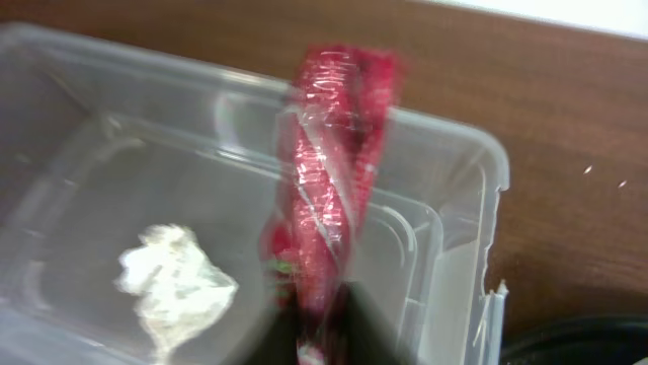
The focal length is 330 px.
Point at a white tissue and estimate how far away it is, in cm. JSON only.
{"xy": [185, 290], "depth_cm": 22.2}
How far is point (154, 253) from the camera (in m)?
0.226
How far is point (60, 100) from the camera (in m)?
0.260
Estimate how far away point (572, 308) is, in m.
0.230
